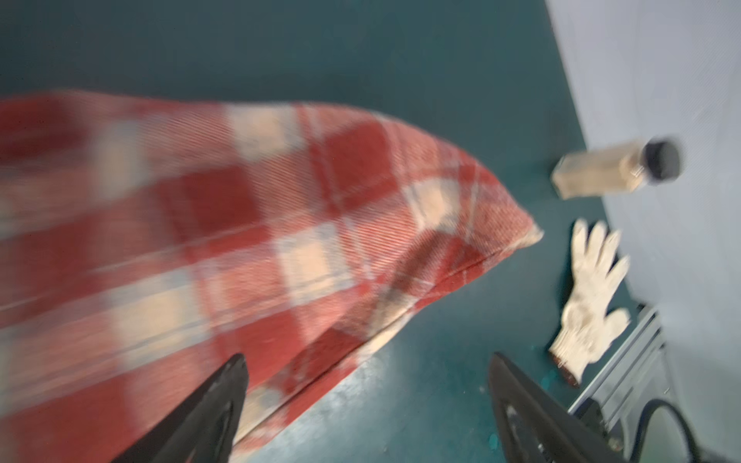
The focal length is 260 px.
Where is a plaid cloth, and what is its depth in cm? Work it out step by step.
Position in the image: (207, 230)
Endpoints: (270, 104), (270, 438)
Apparent size = 438 - 104 = 334 px
True size ≈ 24.2 cm
Depth = focal length × true size / apparent size = 260 × 24.2 / 334 = 18.8 cm
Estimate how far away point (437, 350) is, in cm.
27.9
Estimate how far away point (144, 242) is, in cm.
16.6
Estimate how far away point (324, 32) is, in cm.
23.9
